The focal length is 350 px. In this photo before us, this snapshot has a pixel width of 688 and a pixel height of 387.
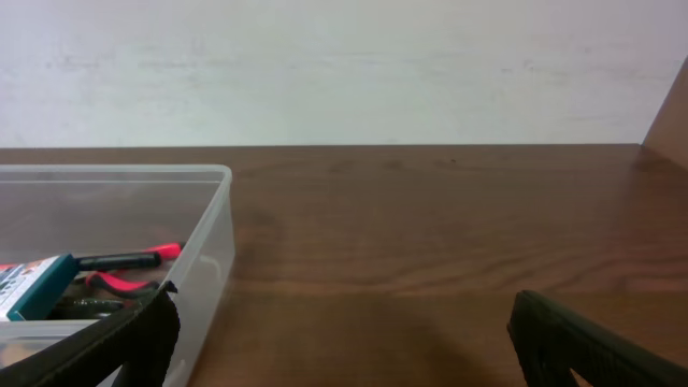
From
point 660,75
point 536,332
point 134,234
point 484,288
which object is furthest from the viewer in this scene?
point 660,75

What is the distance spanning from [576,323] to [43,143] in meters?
0.780

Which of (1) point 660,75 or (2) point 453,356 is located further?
(1) point 660,75

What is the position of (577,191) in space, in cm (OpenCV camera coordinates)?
(33.2, 0.0, 48.5)

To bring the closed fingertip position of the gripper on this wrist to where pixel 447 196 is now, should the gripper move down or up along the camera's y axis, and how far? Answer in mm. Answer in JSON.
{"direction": "up", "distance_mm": 29}

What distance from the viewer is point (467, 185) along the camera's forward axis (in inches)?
19.69

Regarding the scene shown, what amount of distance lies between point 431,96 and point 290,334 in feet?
1.430

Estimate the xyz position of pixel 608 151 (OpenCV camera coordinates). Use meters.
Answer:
(0.469, -0.072, 0.604)

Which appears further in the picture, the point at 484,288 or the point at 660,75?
the point at 660,75

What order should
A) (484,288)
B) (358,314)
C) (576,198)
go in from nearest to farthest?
(358,314) → (484,288) → (576,198)

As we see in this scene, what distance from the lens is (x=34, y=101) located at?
56.0 centimetres

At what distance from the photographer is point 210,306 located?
11.49 inches

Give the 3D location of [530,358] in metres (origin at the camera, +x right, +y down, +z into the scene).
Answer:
(0.047, 0.041, 0.085)

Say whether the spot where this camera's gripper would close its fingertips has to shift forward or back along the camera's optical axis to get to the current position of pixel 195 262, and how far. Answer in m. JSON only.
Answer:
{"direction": "forward", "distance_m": 0.138}

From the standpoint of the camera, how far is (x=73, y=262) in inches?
12.01

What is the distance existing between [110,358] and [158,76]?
22.50 inches

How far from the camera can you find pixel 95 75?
0.539 m

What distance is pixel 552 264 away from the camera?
35.7 centimetres

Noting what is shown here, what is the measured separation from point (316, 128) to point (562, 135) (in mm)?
432

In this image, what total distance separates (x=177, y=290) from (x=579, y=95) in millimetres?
650

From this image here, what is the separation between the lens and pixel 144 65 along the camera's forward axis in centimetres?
53.2

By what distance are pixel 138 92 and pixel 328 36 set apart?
31.7 cm

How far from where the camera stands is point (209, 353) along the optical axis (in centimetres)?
27.3

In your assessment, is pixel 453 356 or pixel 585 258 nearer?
pixel 453 356

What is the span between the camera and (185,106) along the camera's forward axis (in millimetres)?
568

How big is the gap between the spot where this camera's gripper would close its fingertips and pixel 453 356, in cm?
21.6

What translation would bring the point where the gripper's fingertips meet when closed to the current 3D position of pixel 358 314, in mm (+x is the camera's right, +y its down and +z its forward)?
(16, 72, 209)
